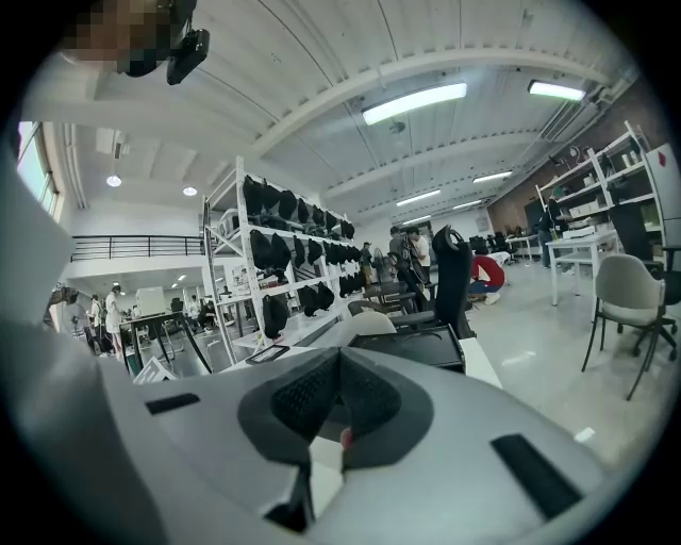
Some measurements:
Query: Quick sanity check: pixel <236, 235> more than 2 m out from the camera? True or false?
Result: False.
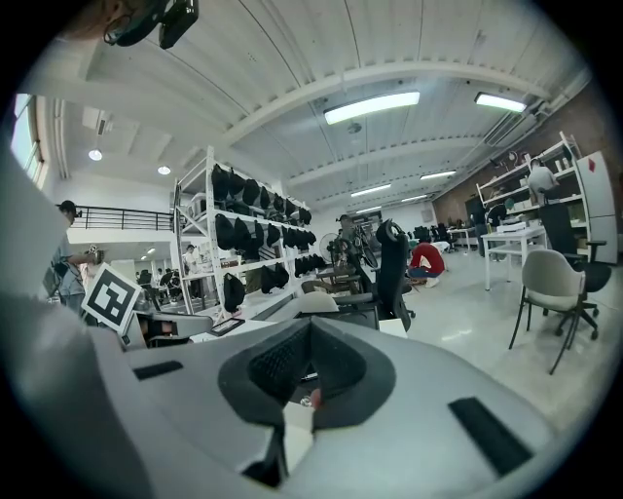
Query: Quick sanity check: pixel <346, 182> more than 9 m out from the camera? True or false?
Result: False.
